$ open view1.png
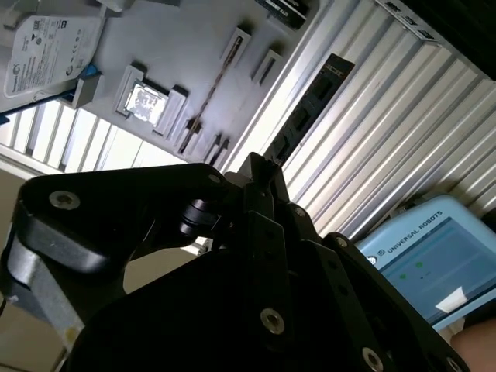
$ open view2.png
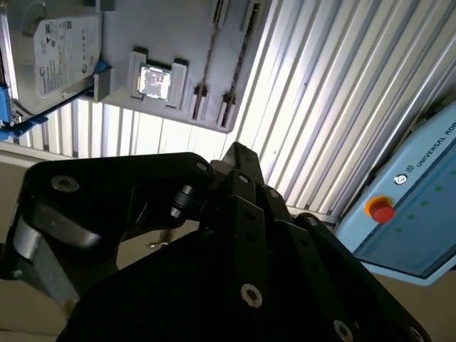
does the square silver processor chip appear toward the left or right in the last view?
left
